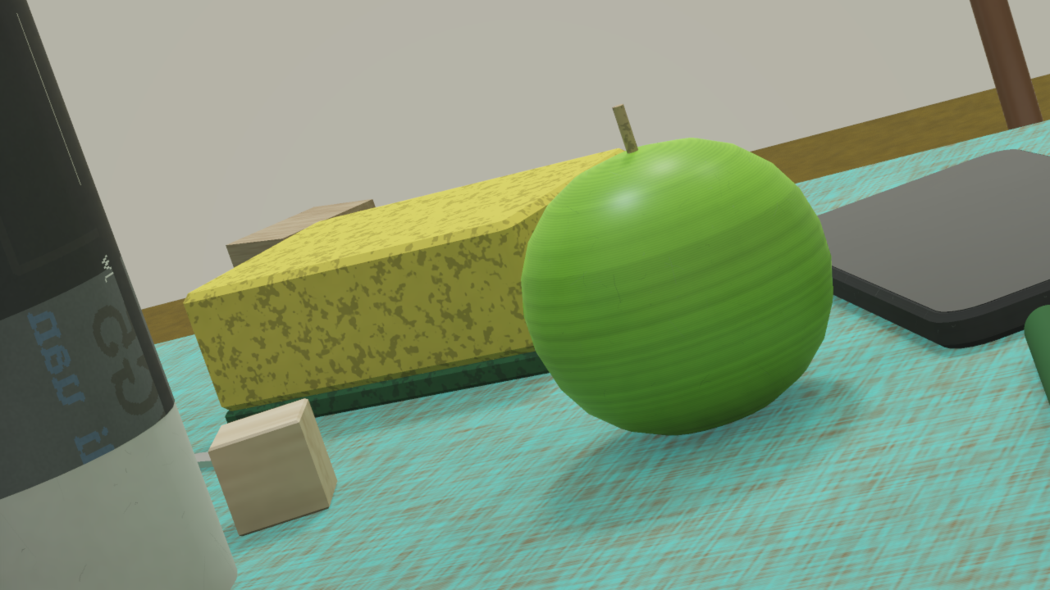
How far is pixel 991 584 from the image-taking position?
391 mm

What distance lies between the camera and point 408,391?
65.7 cm

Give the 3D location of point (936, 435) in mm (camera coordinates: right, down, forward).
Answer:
(77, 26, 476)

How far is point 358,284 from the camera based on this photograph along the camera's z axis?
0.654 meters

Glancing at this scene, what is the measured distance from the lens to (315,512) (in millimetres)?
575

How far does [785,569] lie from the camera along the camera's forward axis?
16.93 inches

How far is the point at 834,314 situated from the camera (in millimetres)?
596

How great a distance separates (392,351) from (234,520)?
94mm

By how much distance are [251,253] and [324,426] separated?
13.8cm

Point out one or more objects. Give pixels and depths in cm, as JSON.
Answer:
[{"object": "phone", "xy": [950, 249], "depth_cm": 58.4}]

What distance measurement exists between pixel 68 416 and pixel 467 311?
0.514ft

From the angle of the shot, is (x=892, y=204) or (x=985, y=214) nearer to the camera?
(x=985, y=214)

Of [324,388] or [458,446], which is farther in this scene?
[324,388]

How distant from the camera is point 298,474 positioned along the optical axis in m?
0.573

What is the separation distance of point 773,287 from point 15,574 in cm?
16.2

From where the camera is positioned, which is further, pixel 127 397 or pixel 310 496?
pixel 310 496

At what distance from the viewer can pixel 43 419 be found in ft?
1.647

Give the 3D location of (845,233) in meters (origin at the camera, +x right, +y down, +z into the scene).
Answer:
(0.081, -0.015, 0.640)
